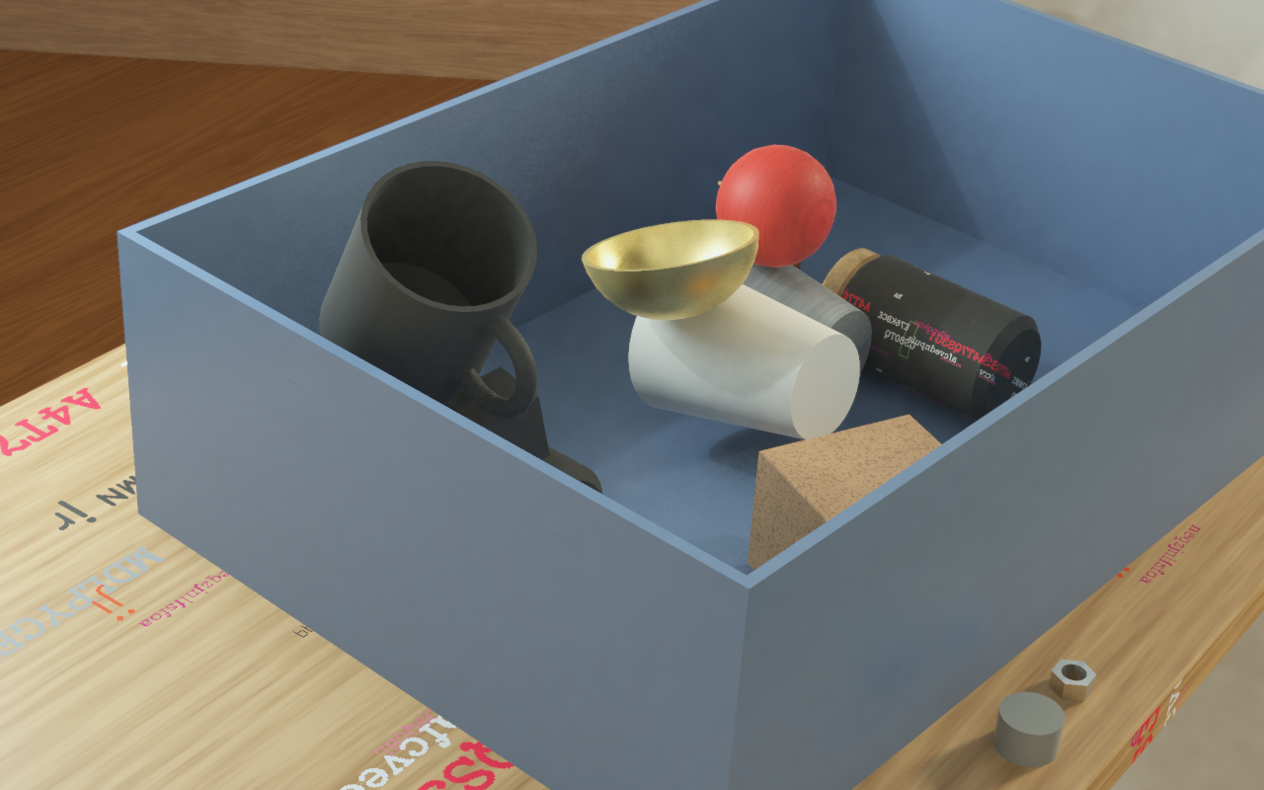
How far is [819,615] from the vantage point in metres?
0.932

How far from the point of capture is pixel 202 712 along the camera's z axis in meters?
1.050

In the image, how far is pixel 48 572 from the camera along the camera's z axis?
1.134 metres

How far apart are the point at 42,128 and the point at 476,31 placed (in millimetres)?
756

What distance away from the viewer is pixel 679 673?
92.4 cm

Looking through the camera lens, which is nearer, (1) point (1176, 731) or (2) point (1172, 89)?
(2) point (1172, 89)

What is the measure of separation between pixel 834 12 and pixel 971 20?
0.339 feet

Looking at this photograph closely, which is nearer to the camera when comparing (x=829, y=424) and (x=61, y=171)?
(x=829, y=424)

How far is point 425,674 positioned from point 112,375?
0.347 meters

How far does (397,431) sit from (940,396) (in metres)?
0.408

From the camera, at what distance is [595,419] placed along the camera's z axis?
1279 mm

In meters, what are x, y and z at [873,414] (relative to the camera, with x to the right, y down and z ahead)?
(0.141, 0.011, 1.300)

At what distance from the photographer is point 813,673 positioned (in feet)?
3.117

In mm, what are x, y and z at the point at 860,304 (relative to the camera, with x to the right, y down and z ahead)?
(134, -53, 1304)

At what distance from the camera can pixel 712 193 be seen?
1.465 metres

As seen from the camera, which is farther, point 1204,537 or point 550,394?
point 550,394

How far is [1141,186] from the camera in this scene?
139.1cm
